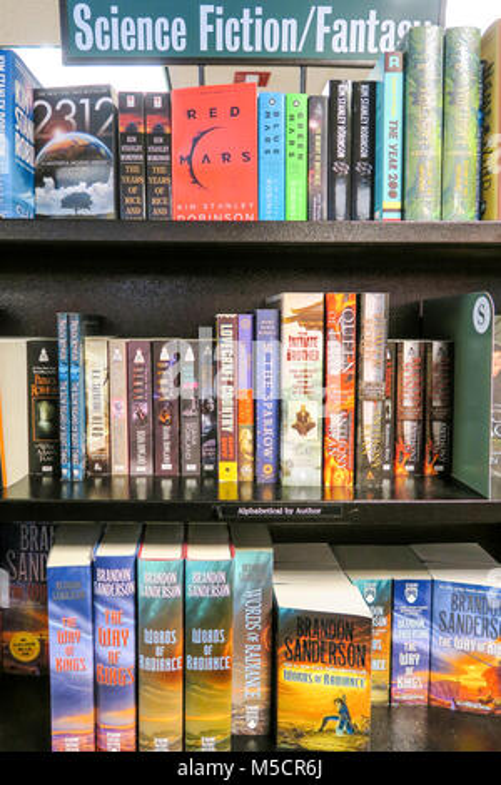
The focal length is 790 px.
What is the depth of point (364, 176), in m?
0.81
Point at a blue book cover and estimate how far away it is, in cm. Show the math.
Pixel: (72, 638)
Edges: (70, 750), (72, 523)
Size in the image = √((72 − 70)² + (750 − 523)²) = 227 px
Real size ≈ 23.1 cm
Depth = focal length × real size / size in the image = 790 × 23.1 / 227 = 80.4 cm
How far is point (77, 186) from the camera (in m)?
0.82
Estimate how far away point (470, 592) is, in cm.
86.6
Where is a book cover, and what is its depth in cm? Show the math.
Pixel: (161, 638)
Edges: (159, 750), (161, 525)
Size in the image = √((161 − 159)² + (750 − 525)²) = 225 px
Real size ≈ 23.0 cm
Depth = focal length × real size / size in the image = 790 × 23.0 / 225 = 80.8 cm
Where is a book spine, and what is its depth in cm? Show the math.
Pixel: (114, 653)
Edges: (114, 557), (116, 750)
Size in the image = √((116 − 114)² + (750 − 557)²) = 193 px
Real size ≈ 19.8 cm
Depth = focal length × real size / size in the image = 790 × 19.8 / 193 = 81.0 cm
